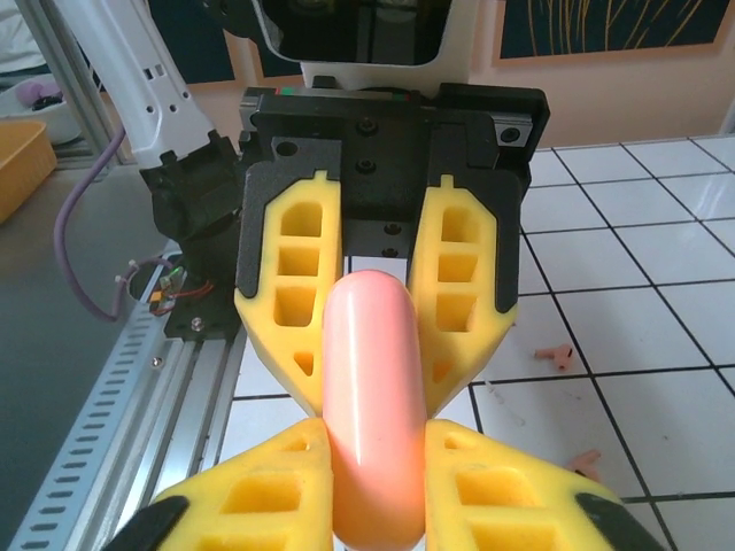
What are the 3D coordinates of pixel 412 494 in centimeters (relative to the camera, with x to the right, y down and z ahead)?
(0.8, 3.8, 8.0)

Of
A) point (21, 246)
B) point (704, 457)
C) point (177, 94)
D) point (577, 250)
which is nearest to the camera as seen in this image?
point (704, 457)

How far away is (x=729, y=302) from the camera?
420 mm

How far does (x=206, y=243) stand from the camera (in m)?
0.44

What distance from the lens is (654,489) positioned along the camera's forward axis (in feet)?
0.99

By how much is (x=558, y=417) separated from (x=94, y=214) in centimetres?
62.9

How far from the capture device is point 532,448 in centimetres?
32.9

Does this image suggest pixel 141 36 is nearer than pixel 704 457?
No

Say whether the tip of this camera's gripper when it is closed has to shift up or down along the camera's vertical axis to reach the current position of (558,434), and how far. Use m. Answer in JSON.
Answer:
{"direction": "down", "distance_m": 0.080}

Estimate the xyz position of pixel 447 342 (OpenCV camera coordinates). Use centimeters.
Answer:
(2.0, 1.6, 11.3)

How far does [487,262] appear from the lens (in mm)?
119

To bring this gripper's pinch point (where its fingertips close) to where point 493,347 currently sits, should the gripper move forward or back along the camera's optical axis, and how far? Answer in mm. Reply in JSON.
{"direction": "forward", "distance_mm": 23}

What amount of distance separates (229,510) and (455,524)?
0.115 feet

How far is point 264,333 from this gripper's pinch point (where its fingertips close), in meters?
0.04

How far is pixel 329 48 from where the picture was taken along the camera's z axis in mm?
112

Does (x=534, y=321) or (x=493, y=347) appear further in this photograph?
(x=534, y=321)

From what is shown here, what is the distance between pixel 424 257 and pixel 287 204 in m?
0.04

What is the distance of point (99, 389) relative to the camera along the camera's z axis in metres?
0.40

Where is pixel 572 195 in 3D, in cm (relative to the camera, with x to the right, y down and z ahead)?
(26.1, -10.8, 57.5)

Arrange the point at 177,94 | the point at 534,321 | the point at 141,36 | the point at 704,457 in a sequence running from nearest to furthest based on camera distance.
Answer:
1. the point at 704,457
2. the point at 141,36
3. the point at 177,94
4. the point at 534,321

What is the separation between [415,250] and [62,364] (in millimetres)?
432

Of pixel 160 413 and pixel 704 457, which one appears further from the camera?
pixel 160 413

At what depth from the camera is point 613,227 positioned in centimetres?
51.7

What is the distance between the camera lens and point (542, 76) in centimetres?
67.6

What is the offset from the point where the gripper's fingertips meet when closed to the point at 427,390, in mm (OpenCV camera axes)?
(13, -8, 16)

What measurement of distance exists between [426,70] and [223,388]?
12.97 inches

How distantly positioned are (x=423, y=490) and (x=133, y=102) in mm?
382
